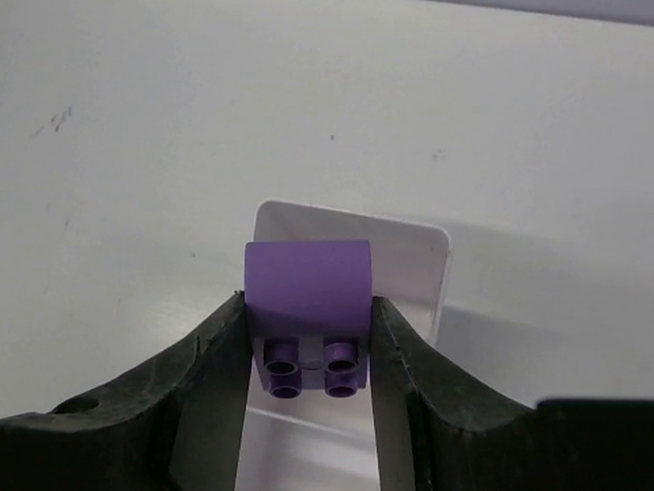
Which is nearer to us in this shot, the surface at (472, 27) or the purple lego at (307, 308)?
the purple lego at (307, 308)
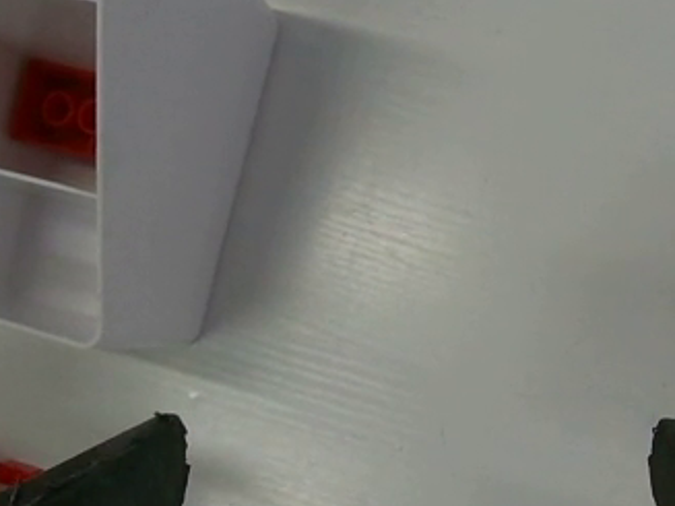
Which is nearer to us in this shot, the red brick at (58, 110) or the surface at (541, 434)?
the surface at (541, 434)
